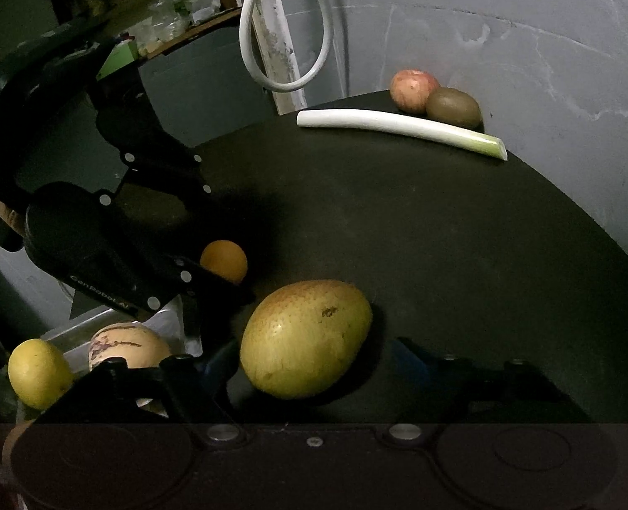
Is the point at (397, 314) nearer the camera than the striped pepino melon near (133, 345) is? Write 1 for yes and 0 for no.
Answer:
0
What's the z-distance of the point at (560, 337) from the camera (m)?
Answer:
The camera is 0.146 metres from the point at (560, 337).
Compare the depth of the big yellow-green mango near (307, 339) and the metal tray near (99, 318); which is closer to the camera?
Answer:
It's the big yellow-green mango.
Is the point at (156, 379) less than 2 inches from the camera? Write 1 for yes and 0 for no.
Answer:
0
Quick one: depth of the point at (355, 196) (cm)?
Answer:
The point at (355, 196) sits about 26.8 centimetres away.
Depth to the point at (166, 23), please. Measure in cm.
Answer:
Roughly 129.5 centimetres from the viewpoint.
